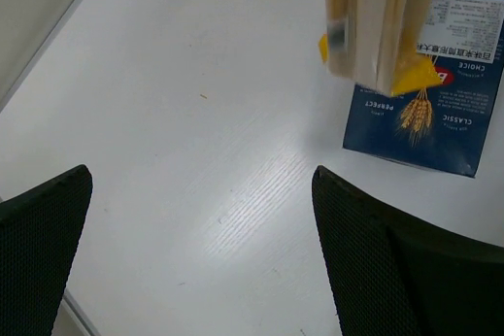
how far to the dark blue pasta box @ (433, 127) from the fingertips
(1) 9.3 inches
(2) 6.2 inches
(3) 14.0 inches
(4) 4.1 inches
3

